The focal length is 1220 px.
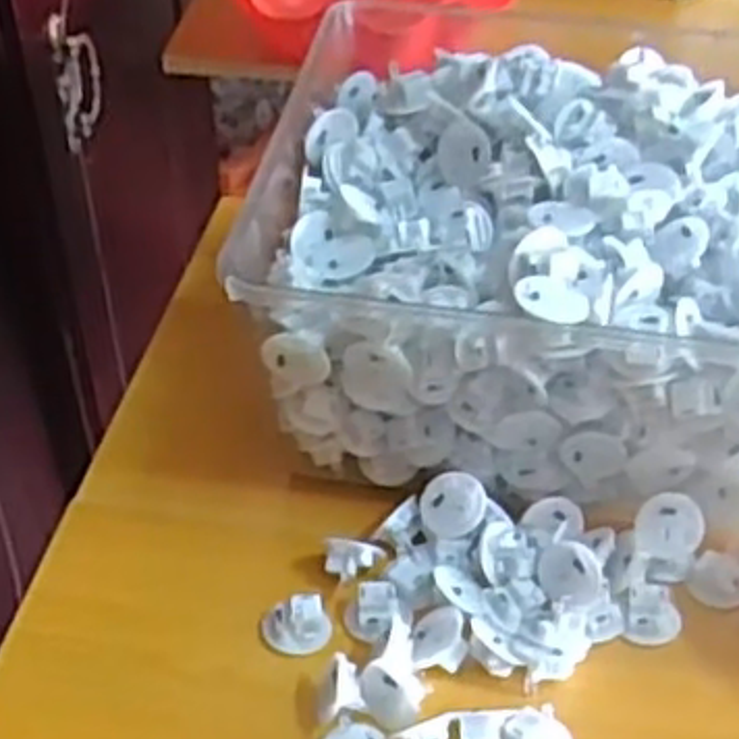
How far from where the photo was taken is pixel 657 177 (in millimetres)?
629

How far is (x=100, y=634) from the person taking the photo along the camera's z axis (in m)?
0.58

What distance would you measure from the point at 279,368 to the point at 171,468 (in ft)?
0.35

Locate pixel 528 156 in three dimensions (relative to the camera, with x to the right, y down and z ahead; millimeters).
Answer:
(80, -103, 632)

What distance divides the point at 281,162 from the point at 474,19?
0.23 metres

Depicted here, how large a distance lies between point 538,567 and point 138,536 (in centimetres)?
20.5

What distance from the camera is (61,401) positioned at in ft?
3.05

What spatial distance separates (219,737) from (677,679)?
0.22 metres

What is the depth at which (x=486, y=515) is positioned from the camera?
0.60 meters

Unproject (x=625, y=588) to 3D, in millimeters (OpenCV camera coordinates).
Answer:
(126, 108, 585)

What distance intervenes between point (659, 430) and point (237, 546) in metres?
0.22

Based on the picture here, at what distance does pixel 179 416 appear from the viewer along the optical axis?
67.8 cm

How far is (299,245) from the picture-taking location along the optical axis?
0.63 metres

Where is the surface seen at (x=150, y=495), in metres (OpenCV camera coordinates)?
(-0.115, 0.067, 0.641)

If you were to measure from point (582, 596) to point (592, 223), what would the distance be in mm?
183

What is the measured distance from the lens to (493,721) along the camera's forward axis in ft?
1.71

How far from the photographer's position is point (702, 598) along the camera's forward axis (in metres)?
0.60

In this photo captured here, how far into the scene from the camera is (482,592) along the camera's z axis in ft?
1.89
